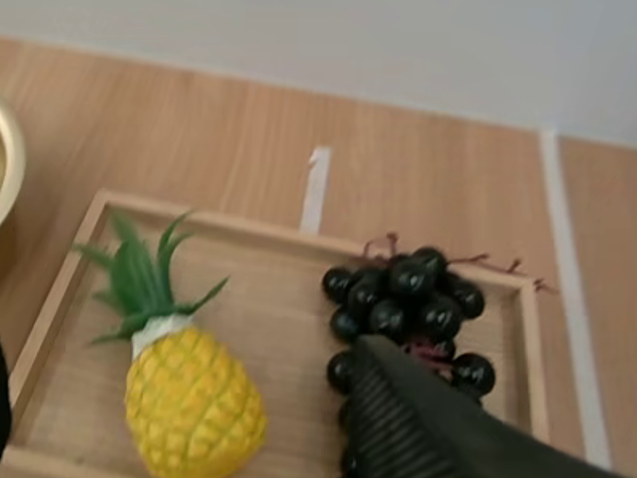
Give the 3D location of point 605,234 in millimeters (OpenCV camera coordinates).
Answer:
(187, -4, 431)

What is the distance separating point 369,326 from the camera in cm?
32.7

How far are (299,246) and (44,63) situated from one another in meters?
0.256

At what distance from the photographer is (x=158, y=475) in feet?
0.871

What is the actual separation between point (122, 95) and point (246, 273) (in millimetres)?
181

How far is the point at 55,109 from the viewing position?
42.6 cm

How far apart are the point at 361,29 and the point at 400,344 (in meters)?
0.222

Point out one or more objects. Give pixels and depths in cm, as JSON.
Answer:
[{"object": "wooden tray", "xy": [60, 297], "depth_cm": 32.1}]

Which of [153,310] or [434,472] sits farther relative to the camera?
[153,310]

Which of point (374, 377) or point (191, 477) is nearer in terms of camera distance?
point (374, 377)

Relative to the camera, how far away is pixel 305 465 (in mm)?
310

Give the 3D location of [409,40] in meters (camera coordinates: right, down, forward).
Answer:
(0.062, -0.136, 0.427)

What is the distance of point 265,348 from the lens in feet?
1.117

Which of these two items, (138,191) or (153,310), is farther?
(138,191)

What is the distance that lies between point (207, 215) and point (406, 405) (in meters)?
0.286

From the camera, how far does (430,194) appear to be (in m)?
0.429

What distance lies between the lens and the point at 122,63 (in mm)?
463

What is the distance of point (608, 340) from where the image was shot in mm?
384
